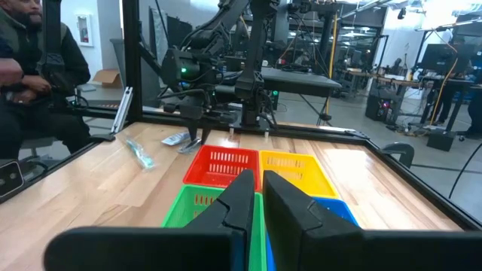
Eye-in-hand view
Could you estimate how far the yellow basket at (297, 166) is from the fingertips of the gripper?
15.6 inches
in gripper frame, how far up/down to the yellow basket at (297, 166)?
down by 6.8 inches
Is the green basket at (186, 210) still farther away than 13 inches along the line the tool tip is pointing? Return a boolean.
false
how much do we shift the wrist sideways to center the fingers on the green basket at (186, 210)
left by 3.3 inches
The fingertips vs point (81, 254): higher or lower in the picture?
higher
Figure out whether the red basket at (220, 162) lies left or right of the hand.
left
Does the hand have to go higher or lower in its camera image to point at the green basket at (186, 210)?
down
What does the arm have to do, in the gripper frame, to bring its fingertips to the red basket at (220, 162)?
left by 2.0 inches; down by 6.5 inches; forward by 13.5 inches
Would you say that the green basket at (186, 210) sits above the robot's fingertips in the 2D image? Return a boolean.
false
